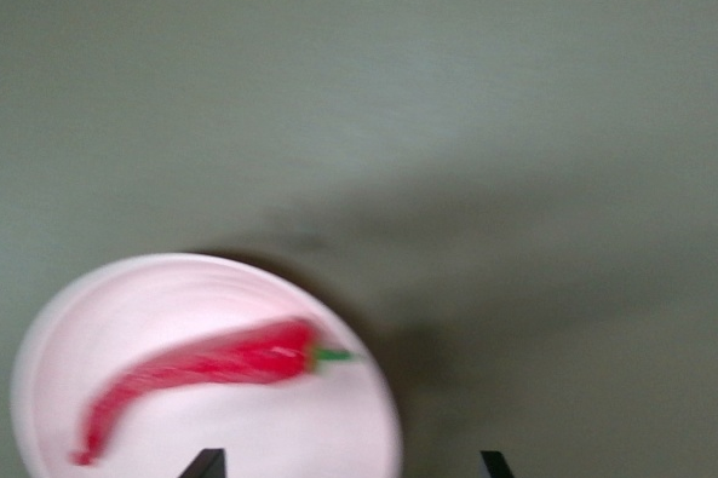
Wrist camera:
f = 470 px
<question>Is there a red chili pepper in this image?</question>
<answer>yes</answer>
